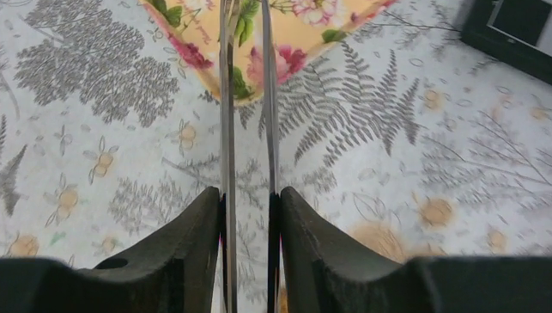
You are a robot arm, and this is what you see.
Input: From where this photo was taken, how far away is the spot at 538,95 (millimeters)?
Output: Depth: 283 mm.
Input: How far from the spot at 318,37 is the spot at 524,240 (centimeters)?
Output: They're about 20.3 cm apart.
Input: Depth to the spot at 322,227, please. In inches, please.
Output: I'd say 4.0 in.
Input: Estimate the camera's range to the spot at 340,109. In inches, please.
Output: Roughly 10.6 in.
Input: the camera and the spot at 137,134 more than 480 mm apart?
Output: No
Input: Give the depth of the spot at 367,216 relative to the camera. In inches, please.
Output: It's 10.3 in away.
